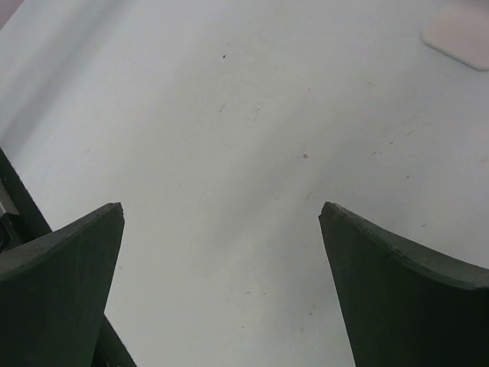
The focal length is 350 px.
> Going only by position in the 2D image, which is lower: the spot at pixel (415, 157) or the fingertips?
the fingertips
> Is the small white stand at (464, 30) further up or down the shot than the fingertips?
up
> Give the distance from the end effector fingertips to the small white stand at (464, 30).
27.8 centimetres
